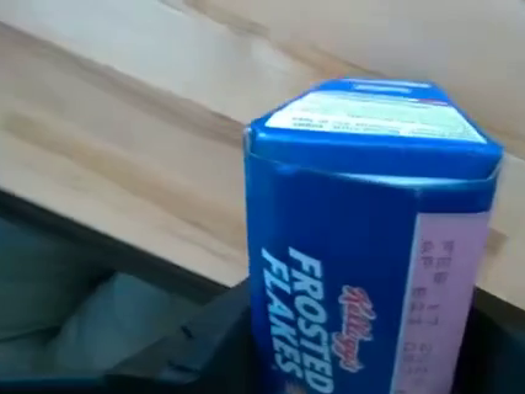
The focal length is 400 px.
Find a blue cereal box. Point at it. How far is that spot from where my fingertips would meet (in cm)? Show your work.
Where the fingertips would meet: at (355, 290), depth: about 10.9 cm
Blue cereal box: at (367, 259), depth: about 6.2 cm
Ahead = object depth - fingertip depth = 6.2 - 10.9 = -4.7 cm
Right of the fingertips: about -0.3 cm
Down from the fingertips: about -1.3 cm
Total distance = sqrt(ahead^2 + right^2 + down^2) = sqrt((-4.7)^2 + (-0.3)^2 + (-1.3)^2) = 4.9 cm
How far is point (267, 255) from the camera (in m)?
0.067
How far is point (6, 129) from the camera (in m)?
0.222
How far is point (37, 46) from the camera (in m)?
0.196
